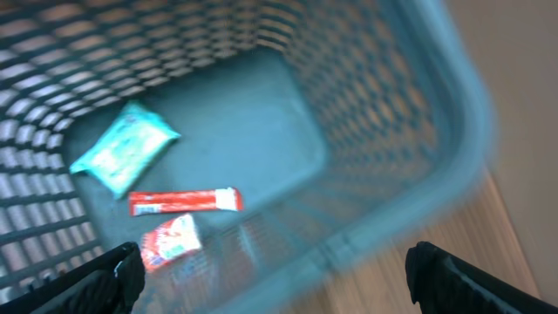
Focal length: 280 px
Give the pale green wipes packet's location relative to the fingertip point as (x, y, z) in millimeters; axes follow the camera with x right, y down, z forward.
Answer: -199, -65, 303
